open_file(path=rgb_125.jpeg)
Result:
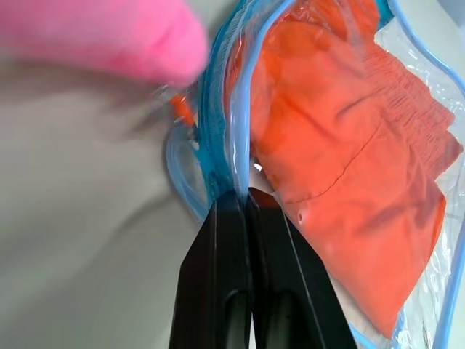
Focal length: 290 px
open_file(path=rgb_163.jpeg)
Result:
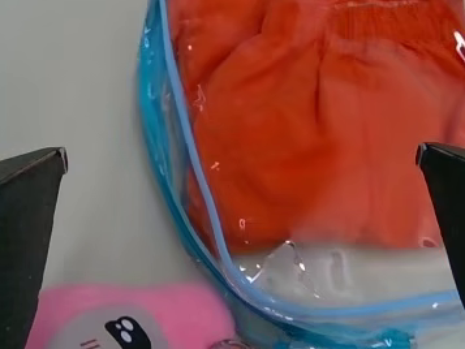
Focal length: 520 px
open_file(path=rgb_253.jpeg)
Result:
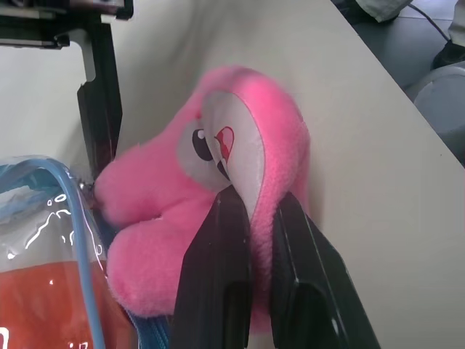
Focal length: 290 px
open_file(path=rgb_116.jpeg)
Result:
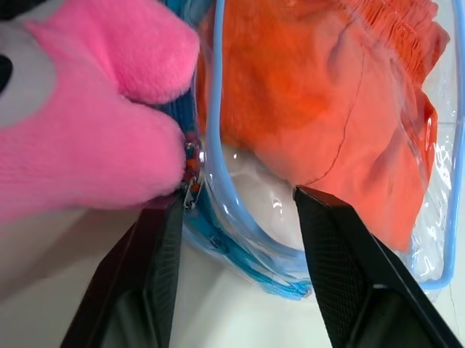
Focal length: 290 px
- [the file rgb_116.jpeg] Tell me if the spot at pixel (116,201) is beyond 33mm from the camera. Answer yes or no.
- Yes.
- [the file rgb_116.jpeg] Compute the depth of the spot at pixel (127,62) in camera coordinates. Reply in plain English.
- About 76mm.
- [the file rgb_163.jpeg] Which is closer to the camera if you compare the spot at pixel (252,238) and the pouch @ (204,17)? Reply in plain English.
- That would be the spot at pixel (252,238).
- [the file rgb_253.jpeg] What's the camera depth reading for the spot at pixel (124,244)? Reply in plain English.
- 97mm or so.
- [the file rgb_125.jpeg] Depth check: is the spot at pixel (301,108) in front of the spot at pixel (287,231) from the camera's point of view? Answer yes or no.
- No.
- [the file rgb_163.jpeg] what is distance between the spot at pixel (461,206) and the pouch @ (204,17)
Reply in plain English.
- Close to 219mm.
